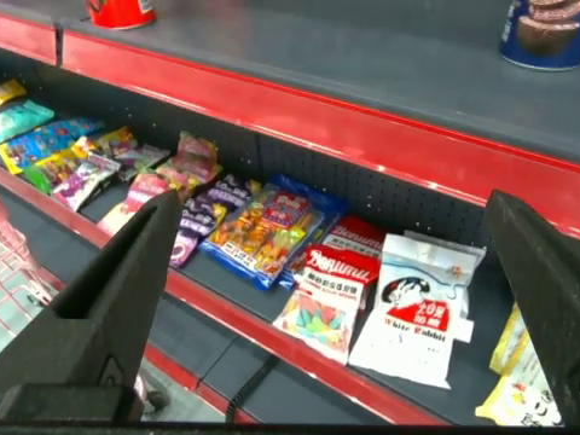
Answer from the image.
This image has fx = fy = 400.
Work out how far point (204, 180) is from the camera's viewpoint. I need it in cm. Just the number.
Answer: 89
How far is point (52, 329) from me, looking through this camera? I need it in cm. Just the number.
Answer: 8
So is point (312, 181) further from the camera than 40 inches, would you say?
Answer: No.
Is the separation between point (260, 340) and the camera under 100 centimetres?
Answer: Yes.
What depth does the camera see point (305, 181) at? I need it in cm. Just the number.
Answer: 83
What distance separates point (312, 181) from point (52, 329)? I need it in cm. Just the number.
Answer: 75
